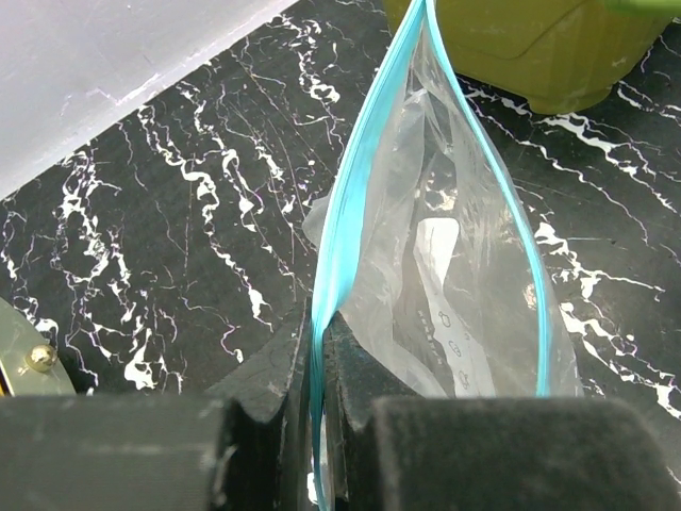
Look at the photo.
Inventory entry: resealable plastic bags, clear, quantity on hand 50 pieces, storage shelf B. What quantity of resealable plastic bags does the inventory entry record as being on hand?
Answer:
50 pieces
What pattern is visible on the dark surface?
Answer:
The dark surface has a marble-like pattern of irregular white veins.
what depth is the zipper seen at (350, 213) at
I need it in centimetres. Tell me briefly.
Answer:
The depth is 10 cm.
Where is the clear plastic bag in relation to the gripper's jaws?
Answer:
The edge of the clear plastic bag is held between the gripper's jaws.
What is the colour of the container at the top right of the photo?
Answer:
The container at the top right is olive green.
Estimate how far from the lens point (564, 109) is. I need it in centimetres. Tell me briefly.
Answer:
It's 41 cm away.
